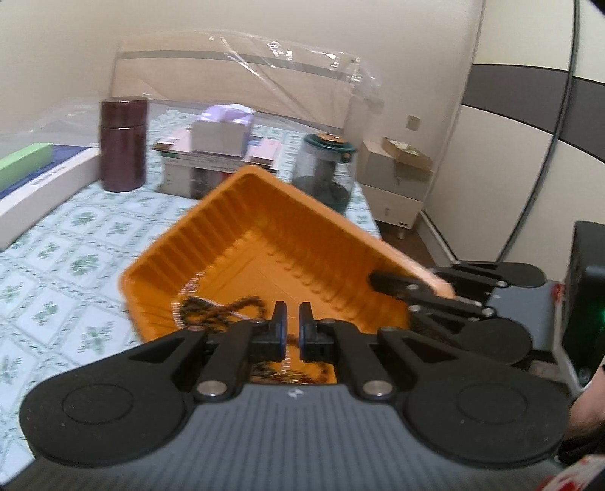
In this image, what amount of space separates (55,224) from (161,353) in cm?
47.1

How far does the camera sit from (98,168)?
49.7cm

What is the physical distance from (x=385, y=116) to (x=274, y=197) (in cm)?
156.7

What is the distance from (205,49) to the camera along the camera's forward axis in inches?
52.43

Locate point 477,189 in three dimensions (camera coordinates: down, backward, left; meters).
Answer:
(-0.254, -1.216, -0.938)

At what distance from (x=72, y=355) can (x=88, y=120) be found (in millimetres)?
1146

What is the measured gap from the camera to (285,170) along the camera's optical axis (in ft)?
2.474

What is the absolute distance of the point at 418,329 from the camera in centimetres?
15.8

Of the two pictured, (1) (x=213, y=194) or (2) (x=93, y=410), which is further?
(1) (x=213, y=194)

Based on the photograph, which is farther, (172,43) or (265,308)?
(172,43)

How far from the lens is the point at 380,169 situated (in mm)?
1440

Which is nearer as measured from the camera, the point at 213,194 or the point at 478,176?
the point at 213,194

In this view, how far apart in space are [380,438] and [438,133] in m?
1.943

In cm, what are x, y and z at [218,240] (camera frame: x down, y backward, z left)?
(0.2, -32.6, 9.1)

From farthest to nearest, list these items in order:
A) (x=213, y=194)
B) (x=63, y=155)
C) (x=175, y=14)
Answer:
(x=175, y=14), (x=63, y=155), (x=213, y=194)

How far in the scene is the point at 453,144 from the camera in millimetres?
1487

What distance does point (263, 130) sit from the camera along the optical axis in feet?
3.680

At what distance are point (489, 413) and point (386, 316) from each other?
20.9 centimetres

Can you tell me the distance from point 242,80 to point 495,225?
5.017ft

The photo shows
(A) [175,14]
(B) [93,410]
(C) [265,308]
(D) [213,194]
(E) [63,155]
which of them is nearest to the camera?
(B) [93,410]

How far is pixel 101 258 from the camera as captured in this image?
0.328 metres

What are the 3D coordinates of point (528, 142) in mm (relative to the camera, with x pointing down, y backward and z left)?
(-409, -840, -991)

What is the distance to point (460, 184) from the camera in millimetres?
1391
